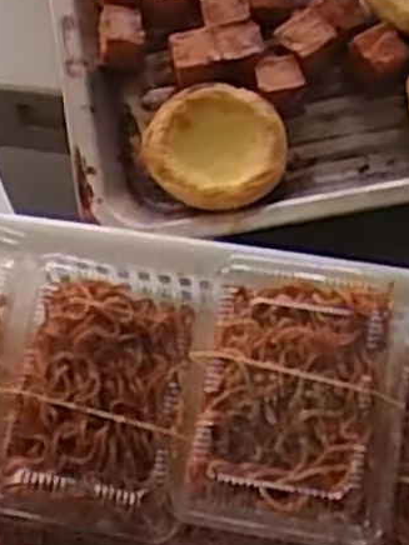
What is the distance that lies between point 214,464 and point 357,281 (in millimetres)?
100

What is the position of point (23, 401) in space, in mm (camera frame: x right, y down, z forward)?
(-77, 55, 389)

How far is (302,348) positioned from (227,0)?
8.64 inches

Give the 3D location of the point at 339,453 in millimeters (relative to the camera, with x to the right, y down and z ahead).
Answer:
(56, 75, 383)

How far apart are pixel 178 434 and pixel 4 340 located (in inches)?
3.38

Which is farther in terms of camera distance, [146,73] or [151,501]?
[146,73]

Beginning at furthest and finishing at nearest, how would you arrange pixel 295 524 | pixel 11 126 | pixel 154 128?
1. pixel 11 126
2. pixel 154 128
3. pixel 295 524

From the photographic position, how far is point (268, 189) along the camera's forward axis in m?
0.474

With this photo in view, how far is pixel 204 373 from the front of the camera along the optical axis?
39.4cm

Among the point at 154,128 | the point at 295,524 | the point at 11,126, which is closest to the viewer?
the point at 295,524

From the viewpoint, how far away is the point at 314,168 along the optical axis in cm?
50.0

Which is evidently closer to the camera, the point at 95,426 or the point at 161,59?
the point at 95,426

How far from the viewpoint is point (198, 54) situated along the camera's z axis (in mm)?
497

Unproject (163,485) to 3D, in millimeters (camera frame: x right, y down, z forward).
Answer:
(-18, 91, 394)

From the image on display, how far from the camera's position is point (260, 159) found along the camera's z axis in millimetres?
473

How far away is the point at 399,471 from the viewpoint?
0.392m

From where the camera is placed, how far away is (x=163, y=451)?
0.395 metres

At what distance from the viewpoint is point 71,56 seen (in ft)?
1.677

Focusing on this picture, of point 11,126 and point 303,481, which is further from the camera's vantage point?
point 11,126

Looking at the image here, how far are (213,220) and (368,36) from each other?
134 mm

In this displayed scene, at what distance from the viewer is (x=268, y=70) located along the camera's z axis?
0.492m

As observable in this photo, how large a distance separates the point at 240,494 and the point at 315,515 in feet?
0.103

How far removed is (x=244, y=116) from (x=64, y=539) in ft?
0.748
